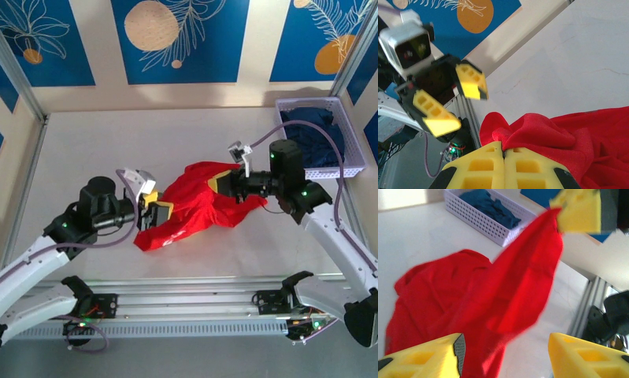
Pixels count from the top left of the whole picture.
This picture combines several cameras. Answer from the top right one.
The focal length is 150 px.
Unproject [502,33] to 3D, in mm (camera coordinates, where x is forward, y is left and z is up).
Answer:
(737, 1, 291)

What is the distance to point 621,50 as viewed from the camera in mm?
419

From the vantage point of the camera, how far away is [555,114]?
421 millimetres

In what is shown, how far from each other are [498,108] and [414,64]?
1.301ft

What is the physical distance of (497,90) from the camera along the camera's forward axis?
2.113 feet

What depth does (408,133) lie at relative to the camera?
31.25 inches

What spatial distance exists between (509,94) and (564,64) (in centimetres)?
21.7

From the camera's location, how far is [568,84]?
1.491 ft

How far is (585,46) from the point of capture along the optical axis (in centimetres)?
50.4

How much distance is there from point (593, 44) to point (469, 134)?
0.519 meters

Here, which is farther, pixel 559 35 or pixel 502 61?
pixel 502 61

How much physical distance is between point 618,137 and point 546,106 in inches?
7.65

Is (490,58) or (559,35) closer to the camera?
(559,35)

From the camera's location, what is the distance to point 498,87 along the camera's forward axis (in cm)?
65.0

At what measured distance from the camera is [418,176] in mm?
602

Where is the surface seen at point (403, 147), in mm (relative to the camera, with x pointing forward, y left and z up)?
(821, 531, -284)

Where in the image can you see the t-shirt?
[554,133]

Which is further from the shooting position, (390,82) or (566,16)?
(566,16)
